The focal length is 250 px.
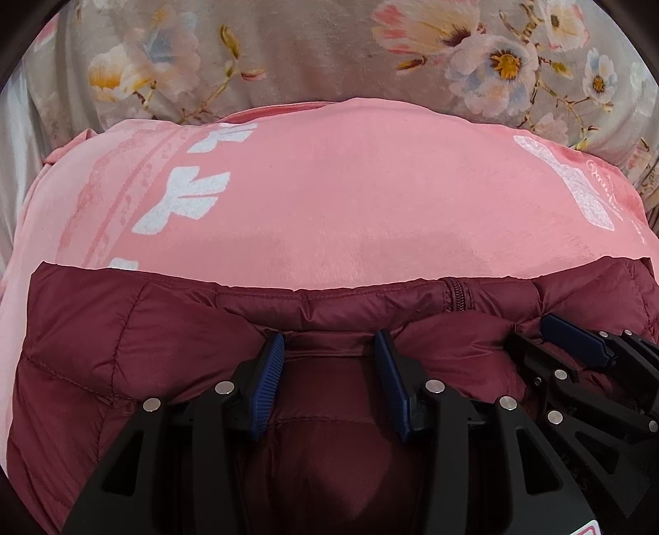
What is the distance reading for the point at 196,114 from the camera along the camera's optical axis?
1.187 ft

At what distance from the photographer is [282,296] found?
0.396 feet

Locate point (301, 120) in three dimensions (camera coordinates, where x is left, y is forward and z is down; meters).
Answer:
(0.042, 0.320, -0.225)

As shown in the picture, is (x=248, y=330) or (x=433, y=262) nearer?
(x=248, y=330)

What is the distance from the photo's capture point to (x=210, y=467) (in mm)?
42

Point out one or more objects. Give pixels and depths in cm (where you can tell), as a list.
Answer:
- grey floral bedcover (321,54)
- maroon quilted puffer jacket (136,346): 9.0 cm
- pink blanket (363,198): 22.1 cm

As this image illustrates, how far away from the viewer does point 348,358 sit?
113mm

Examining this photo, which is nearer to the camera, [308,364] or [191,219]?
[308,364]

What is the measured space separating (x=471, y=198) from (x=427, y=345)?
185 mm

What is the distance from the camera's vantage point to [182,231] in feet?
0.659

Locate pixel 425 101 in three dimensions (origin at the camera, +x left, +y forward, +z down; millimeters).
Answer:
(-172, 359, -316)

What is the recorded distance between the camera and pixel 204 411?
0.061 meters

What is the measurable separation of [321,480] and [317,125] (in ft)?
1.192

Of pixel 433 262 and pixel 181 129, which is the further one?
pixel 181 129

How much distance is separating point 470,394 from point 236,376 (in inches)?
3.61

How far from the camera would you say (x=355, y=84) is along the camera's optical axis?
334 mm

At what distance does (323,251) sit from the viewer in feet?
0.597

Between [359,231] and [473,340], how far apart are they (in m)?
0.122
